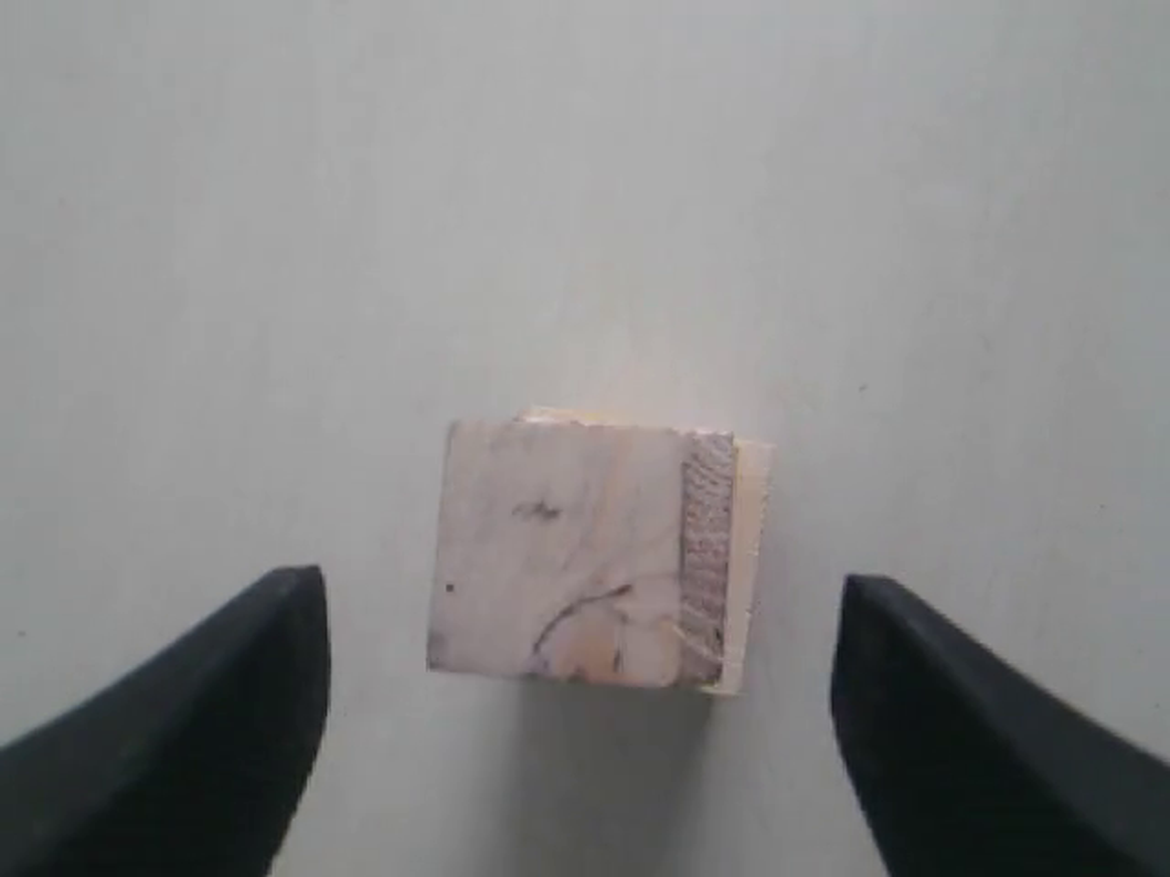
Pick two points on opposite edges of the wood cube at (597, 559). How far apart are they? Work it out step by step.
Physical span ≈ 3.9 cm
Edges: (585, 680), (611, 422)
Span in pixels = √((611 - 585)² + (680 - 422)²) = 259 px
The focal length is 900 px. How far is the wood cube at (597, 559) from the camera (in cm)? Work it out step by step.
Depth = focal length · physical span / span in pixels = 900 · 3.9 / 259 = 13.6 cm
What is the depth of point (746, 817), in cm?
34.2
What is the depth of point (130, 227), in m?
0.401
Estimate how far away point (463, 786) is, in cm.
35.3
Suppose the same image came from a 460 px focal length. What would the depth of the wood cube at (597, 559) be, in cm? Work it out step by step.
Depth = focal length · physical span / span in pixels = 460 · 3.9 / 259 = 6.9 cm
